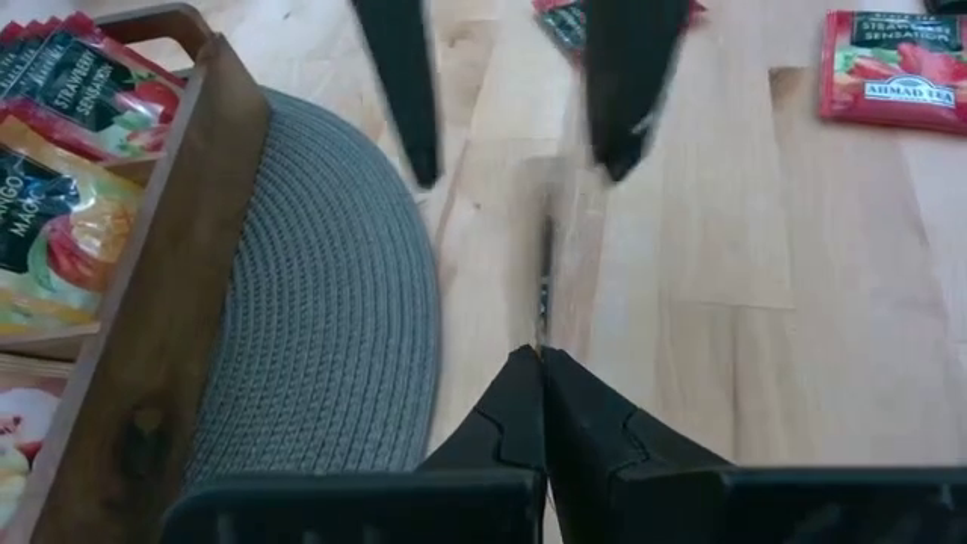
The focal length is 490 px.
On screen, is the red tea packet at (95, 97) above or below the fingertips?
Above.

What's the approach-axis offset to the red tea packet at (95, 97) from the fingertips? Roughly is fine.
12 cm.

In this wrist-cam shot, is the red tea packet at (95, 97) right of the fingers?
No.

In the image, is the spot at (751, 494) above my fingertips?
No.

